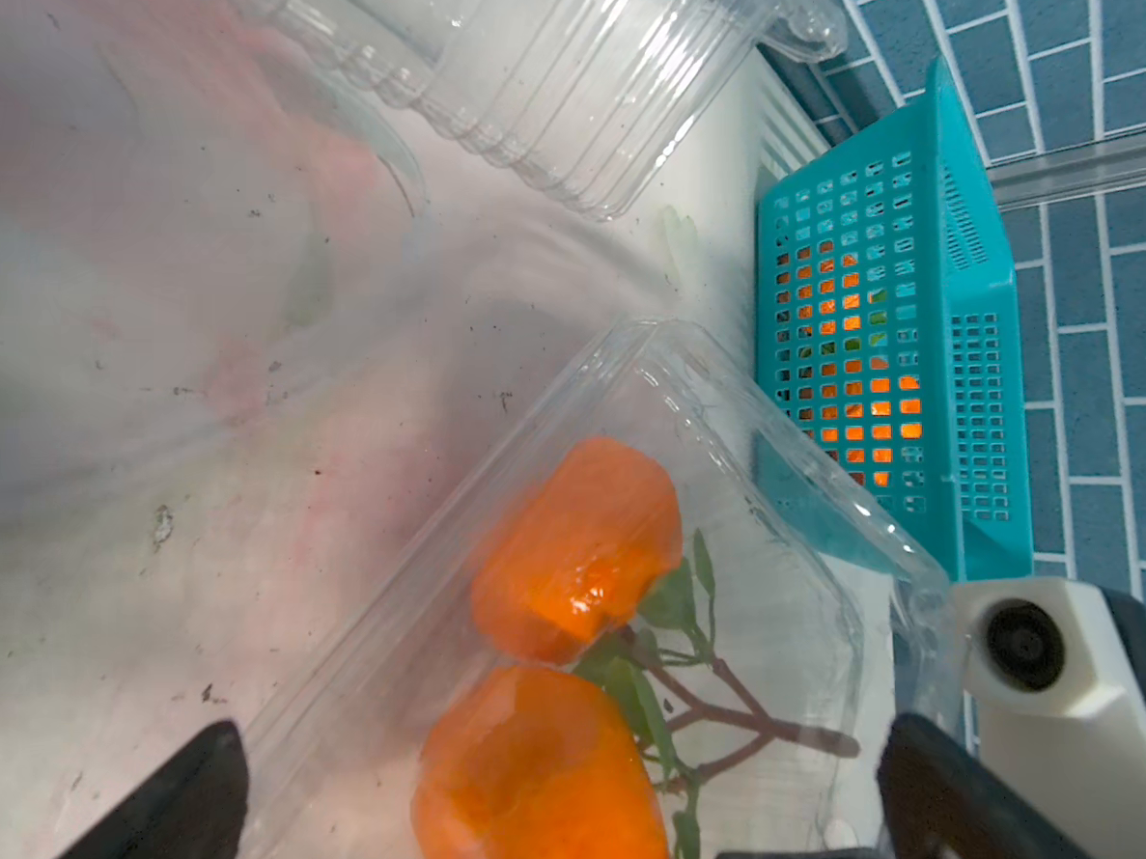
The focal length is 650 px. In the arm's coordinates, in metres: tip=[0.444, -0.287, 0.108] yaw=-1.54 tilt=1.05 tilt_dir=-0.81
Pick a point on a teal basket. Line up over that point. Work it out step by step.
Teal basket: at (891, 363)
Spot straight below the gripper: (255, 625)
Gap right in the picture ≈ 0.260 m
Gap up in the picture ≈ 0.078 m
Picture right, in the arm's axes = (cos(yaw), sin(yaw)) = (cos(-1.54), sin(-1.54)) = (0.031, -1.000)
Picture up, in the arm's axes = (-sin(yaw), cos(yaw)) = (1.000, 0.031)
Move = gap right × picture right + gap up × picture up = 0.260 × (0.031, -1.000) + 0.078 × (1.000, 0.031) = (0.086, -0.258) m
Target = tip + move = (0.444, -0.287) + (0.086, -0.258) = (0.530, -0.545) m
Distance to move = √(0.086² + (-0.258)²) = 0.272 m
Already lined up (within 0.02 m)? 0.272 ≥ 0.02, so no
